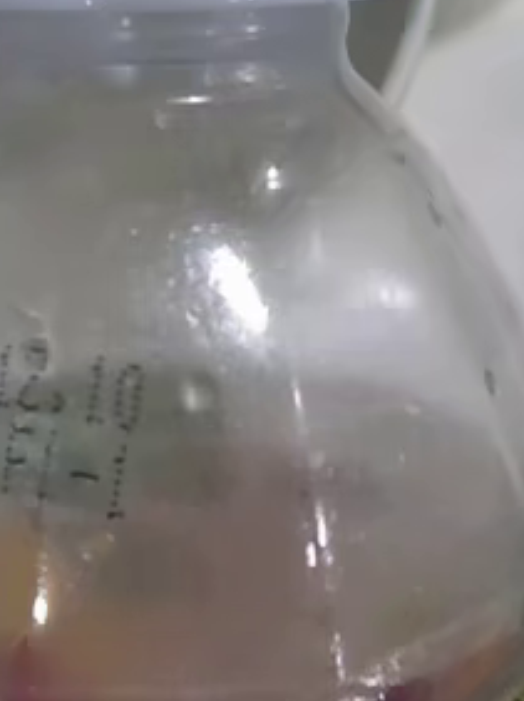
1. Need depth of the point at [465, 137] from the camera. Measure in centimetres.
48.5 centimetres
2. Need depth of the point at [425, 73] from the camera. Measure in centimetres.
48.7 centimetres
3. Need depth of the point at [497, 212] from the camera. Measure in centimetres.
48.2 centimetres
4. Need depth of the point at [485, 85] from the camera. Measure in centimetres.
49.1 centimetres
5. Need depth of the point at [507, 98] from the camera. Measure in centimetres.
49.2 centimetres
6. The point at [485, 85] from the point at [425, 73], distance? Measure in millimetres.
30 millimetres
